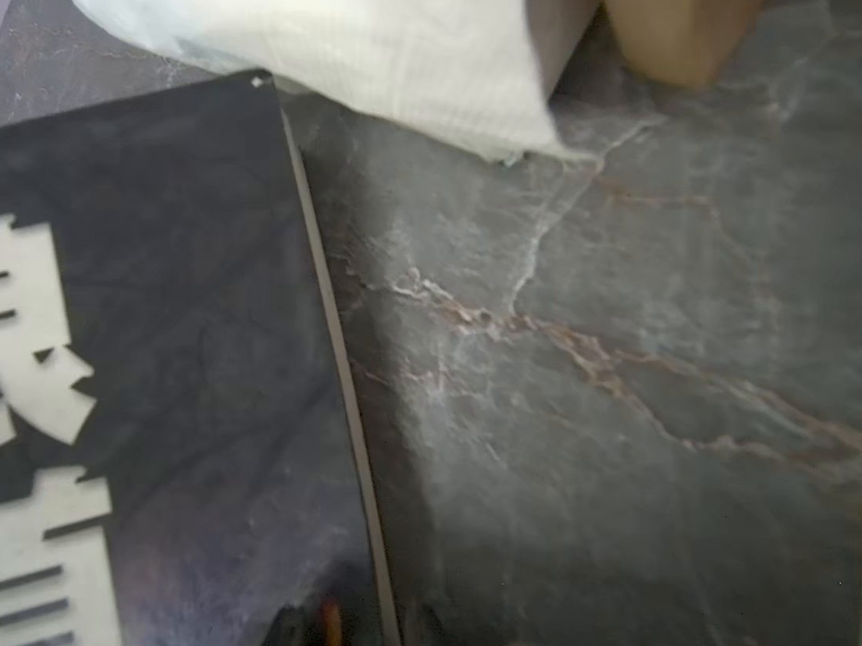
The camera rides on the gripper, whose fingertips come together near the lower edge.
Q1. Advance the TCP 5 cm along its approach direction: would it remain short of the black book at (9, 456)?
A1. No.

Q2. What is the two-direction offset between the gripper axis and the black book at (9, 456) in cm?
A2. Left 6.9 cm, up 1.9 cm.

